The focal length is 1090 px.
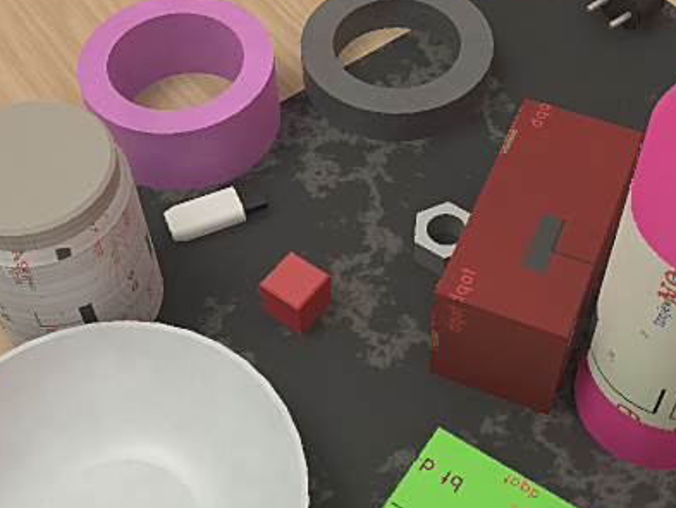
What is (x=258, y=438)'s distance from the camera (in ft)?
1.623

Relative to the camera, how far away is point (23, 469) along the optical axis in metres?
0.509

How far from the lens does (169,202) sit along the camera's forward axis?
61.1 centimetres

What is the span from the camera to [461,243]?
0.497m

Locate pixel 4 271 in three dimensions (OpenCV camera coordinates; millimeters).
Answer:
(-145, 7, 478)

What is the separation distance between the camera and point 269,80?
1.967 ft

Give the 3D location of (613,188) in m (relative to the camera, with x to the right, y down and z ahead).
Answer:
(0.130, -0.031, 0.512)

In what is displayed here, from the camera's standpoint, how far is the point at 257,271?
0.581m

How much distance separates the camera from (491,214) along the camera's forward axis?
506 millimetres

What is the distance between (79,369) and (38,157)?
103 mm

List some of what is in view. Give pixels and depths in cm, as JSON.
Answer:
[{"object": "nut", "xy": [432, 226], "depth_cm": 58.3}, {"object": "cube", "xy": [296, 293], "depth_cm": 54.2}]

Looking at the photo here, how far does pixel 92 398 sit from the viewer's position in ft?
1.707
